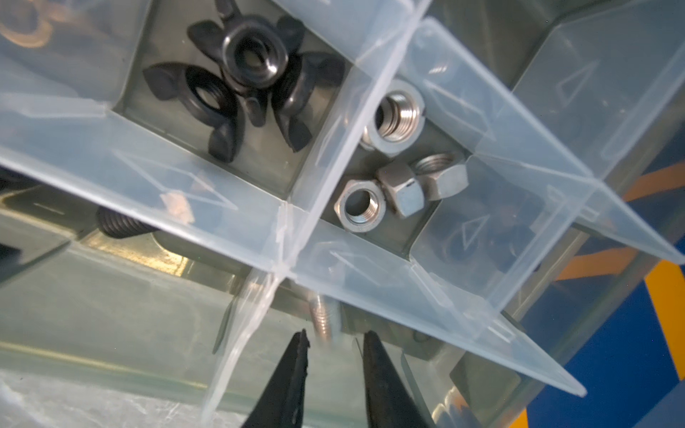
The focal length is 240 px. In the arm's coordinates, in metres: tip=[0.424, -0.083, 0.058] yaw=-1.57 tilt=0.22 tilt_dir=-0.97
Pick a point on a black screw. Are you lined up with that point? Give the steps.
Black screw: pixel (123, 226)
Spot straight below the gripper: (318, 277)
Error right in the picture ≈ -0.076 m
Error up in the picture ≈ 0.043 m
Picture right, in the arm's axes = (cos(yaw), sin(yaw)) = (cos(-1.57), sin(-1.57)) = (0.001, -1.000)
Picture up, in the arm's axes = (-sin(yaw), cos(yaw)) = (1.000, 0.001)
Move = error right × picture right + error up × picture up = -0.076 × (0.001, -1.000) + 0.043 × (1.000, 0.001) = (0.043, 0.076) m
Target = tip + move = (0.424, -0.083) + (0.043, 0.076) = (0.467, -0.007) m
Distance to move = √(0.043² + 0.076²) = 0.087 m
Lined up (within 0.02 m)? 0.087 ≥ 0.02, so no
